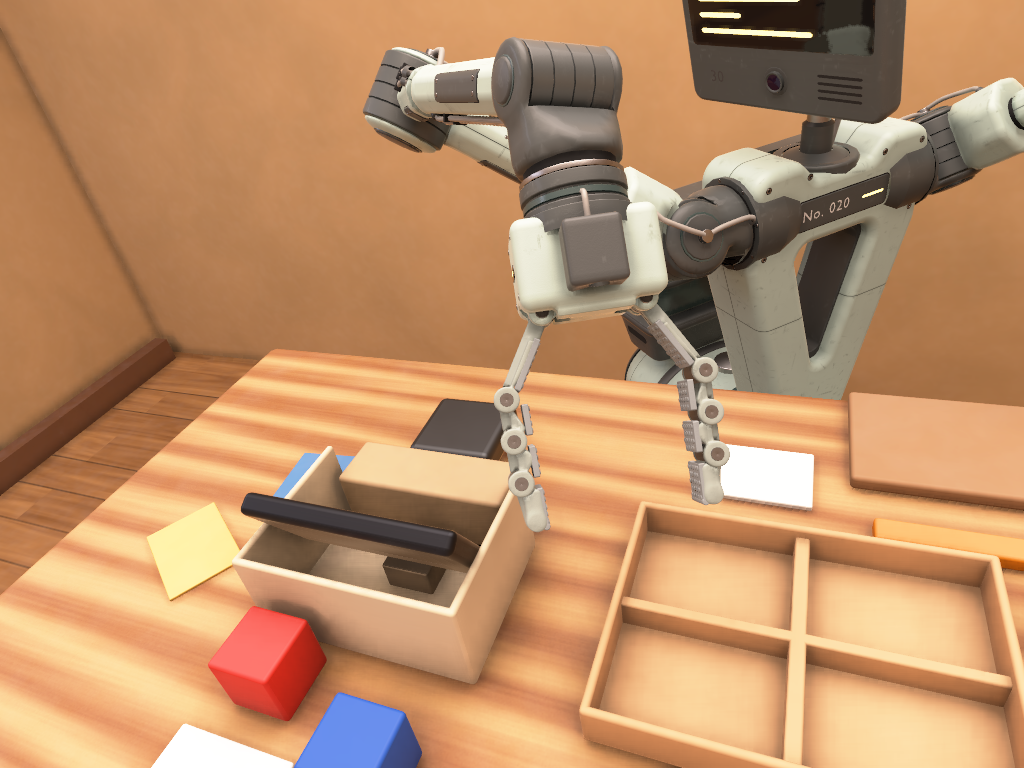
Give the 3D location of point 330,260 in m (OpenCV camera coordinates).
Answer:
(-0.584, -0.397, 2.192)

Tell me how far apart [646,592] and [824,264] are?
0.67 m

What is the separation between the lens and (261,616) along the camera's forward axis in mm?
481

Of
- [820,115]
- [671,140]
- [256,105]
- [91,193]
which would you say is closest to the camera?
[820,115]

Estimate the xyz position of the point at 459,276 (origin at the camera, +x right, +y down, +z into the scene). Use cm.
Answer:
(-15.8, -32.3, 204.9)

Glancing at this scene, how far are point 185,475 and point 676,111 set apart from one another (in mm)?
1324

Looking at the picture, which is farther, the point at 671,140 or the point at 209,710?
the point at 671,140

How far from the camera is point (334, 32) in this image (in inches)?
68.29

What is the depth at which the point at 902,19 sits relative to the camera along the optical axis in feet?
2.11

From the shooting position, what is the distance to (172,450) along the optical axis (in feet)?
2.45

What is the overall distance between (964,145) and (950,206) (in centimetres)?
70.0

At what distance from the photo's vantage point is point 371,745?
1.293 feet

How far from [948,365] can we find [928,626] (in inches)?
58.59

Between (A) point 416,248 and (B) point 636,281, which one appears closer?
(B) point 636,281

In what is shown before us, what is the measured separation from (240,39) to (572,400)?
5.487 ft

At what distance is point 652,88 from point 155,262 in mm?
1895

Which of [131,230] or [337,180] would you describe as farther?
[131,230]

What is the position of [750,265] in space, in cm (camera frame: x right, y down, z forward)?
(29.5, -14.7, 84.3)

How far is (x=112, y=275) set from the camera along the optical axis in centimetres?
252.9

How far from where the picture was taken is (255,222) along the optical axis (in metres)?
2.21

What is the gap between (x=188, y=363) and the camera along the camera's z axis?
267.9cm

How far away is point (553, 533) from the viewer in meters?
0.57

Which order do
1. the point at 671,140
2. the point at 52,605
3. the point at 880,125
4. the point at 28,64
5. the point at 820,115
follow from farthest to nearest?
the point at 28,64 → the point at 671,140 → the point at 880,125 → the point at 820,115 → the point at 52,605
